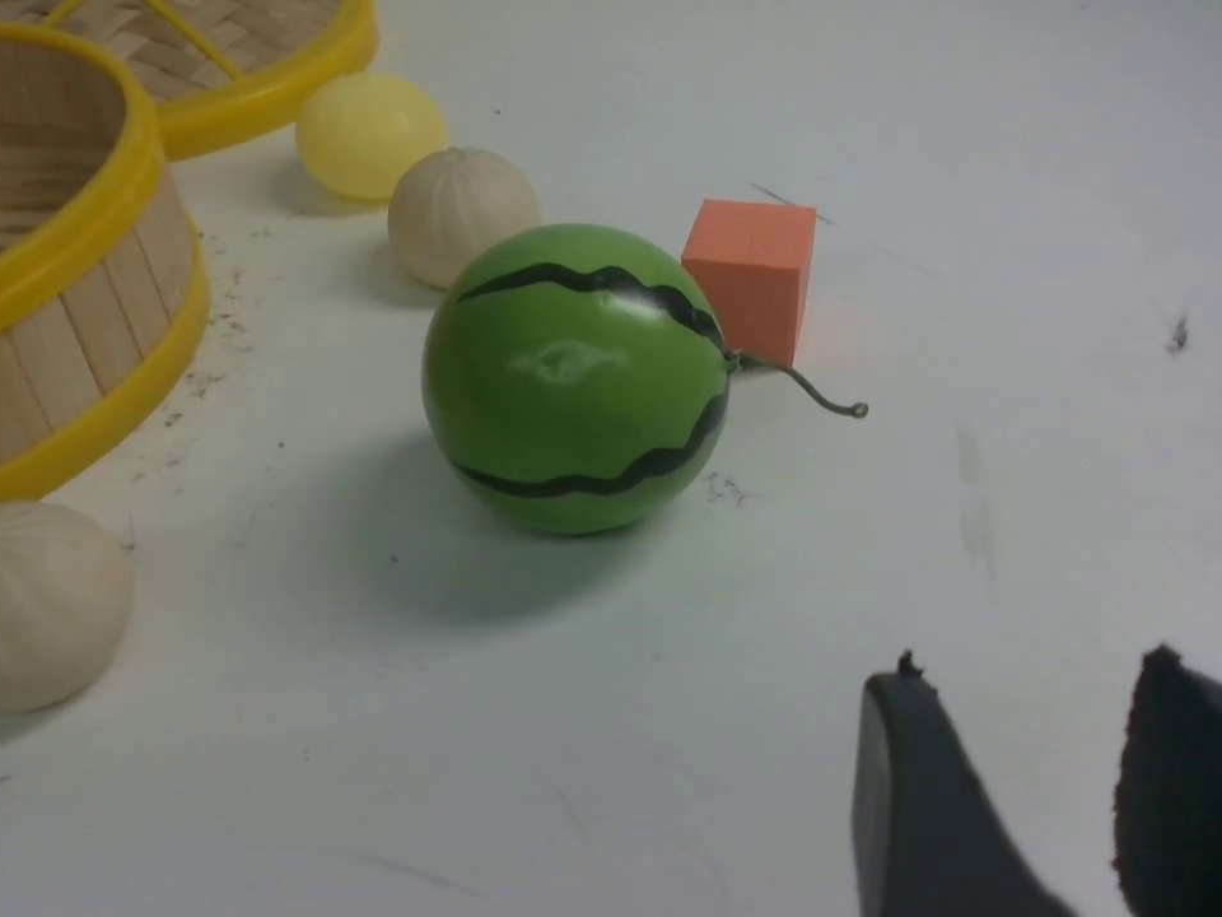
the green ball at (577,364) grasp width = 6.9 centimeters
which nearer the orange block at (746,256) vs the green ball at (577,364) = the green ball
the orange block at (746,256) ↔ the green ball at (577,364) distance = 9.2 centimeters
